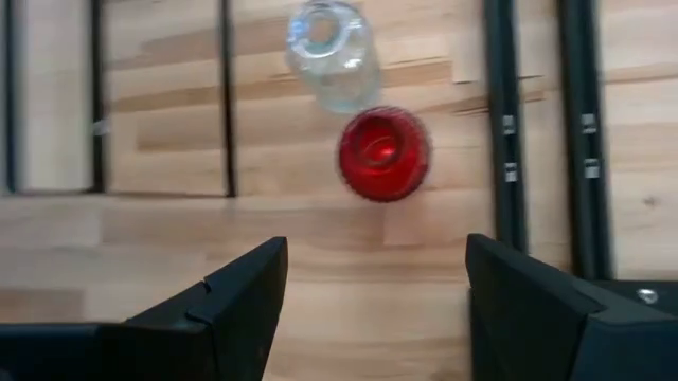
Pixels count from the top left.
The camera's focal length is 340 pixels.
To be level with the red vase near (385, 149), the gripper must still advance 8.0 cm.
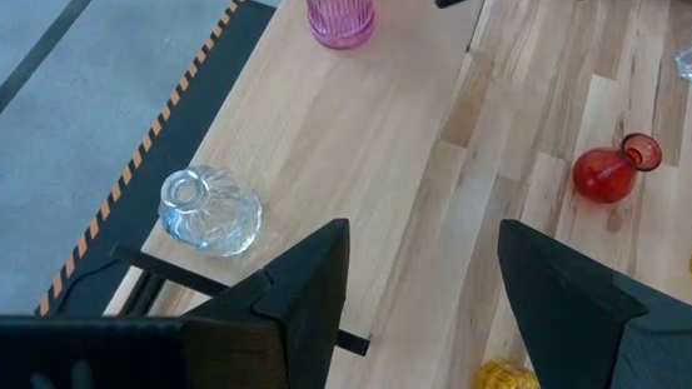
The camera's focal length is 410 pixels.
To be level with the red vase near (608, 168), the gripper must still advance 32.7 cm.
